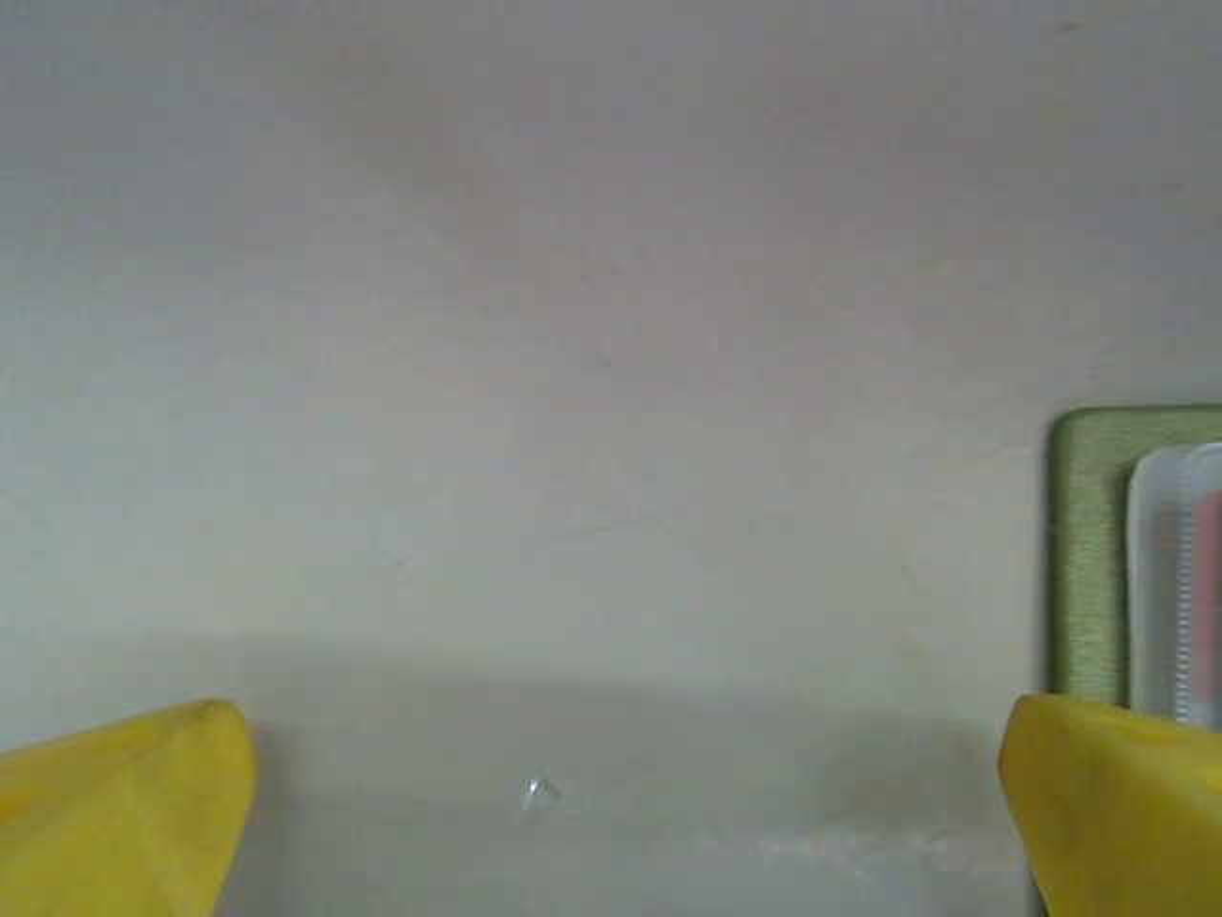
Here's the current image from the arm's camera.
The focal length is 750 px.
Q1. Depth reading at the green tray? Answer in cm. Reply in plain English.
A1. Looking through the camera, the green tray is about 10.5 cm away.

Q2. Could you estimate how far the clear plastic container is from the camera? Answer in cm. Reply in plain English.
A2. The clear plastic container lies at roughly 10.5 cm from the camera.

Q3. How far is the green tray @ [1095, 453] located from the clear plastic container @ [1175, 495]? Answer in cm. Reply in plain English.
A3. The actual distance between the green tray @ [1095, 453] and the clear plastic container @ [1175, 495] is close to 1.3 cm.

